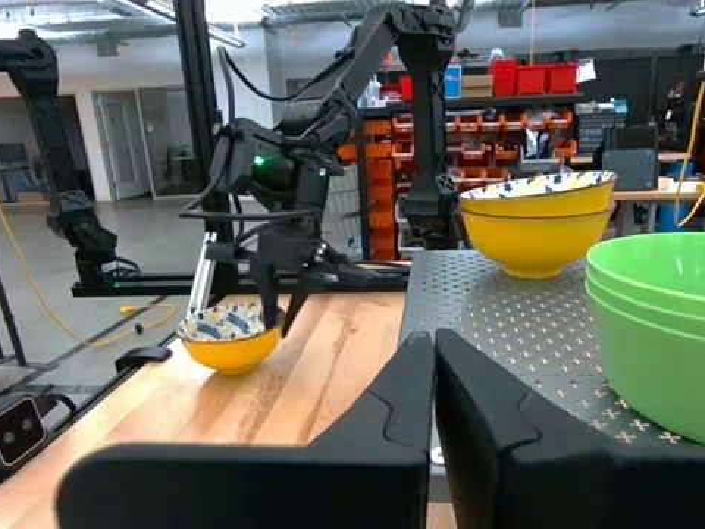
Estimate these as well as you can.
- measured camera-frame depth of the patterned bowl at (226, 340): 19.8 inches
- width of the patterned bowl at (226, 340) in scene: 4.1 inches
